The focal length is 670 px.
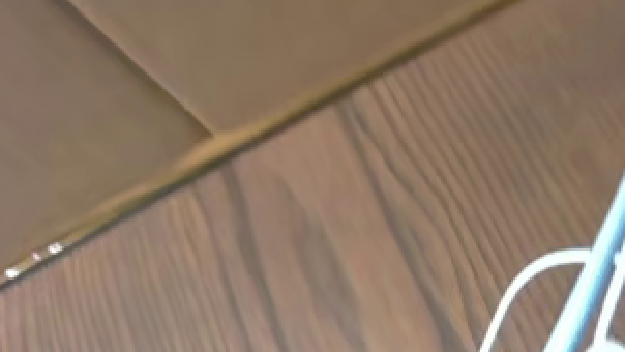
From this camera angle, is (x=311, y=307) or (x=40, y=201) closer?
(x=311, y=307)

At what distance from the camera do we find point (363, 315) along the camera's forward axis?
298 millimetres

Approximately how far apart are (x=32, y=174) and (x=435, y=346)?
0.214 metres

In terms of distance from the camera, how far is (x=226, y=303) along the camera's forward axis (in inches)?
13.10

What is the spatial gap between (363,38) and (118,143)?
0.131 metres

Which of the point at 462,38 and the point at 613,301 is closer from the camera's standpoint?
the point at 613,301

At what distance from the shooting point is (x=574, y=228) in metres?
0.273

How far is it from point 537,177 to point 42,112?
0.732 feet

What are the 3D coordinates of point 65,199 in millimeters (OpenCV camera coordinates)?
(-123, 14, 378)

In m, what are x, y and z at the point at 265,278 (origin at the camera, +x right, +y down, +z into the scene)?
(-0.021, 0.049, 0.329)

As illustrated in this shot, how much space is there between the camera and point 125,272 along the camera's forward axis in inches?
14.53

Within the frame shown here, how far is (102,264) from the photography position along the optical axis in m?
0.378

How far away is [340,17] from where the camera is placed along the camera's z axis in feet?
1.107

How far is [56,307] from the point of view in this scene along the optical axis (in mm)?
377

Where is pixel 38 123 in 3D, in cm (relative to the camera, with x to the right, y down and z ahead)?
(-12.0, -2.2, 33.8)

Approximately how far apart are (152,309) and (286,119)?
0.389 ft

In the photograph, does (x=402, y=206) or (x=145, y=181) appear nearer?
(x=402, y=206)

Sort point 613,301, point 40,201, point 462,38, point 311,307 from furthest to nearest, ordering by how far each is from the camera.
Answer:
point 40,201 → point 462,38 → point 311,307 → point 613,301

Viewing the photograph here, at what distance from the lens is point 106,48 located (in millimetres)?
317

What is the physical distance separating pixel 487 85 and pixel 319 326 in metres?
0.141

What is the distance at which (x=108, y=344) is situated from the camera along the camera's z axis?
1.154 feet

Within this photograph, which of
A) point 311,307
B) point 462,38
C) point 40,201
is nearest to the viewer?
point 311,307

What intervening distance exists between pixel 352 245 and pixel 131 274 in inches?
4.79
